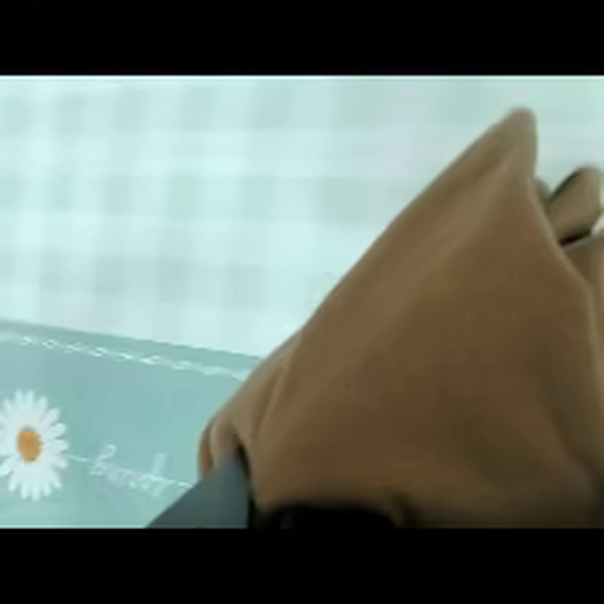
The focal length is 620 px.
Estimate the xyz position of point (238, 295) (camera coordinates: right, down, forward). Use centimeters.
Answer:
(-2.2, -3.7, 56.8)

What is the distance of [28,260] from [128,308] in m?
0.14

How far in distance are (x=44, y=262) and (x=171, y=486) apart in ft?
0.89

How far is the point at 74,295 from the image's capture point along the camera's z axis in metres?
0.65

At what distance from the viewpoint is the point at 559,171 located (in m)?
0.45

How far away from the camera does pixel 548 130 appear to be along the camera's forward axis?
44.6cm

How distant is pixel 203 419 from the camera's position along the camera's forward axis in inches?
23.30

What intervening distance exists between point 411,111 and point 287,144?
0.356ft

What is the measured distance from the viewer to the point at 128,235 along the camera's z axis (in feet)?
2.02

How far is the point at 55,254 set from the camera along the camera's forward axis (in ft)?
2.13

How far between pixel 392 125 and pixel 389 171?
0.118ft

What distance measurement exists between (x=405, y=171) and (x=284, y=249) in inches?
4.82

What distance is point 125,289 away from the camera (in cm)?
62.1

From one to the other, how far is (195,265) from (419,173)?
221 mm

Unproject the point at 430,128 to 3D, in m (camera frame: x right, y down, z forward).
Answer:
(0.131, -0.162, 0.483)

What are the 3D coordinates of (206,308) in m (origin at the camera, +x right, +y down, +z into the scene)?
(-0.053, -0.025, 0.583)

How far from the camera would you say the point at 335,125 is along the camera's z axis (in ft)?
1.70

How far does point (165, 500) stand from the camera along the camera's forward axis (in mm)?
617
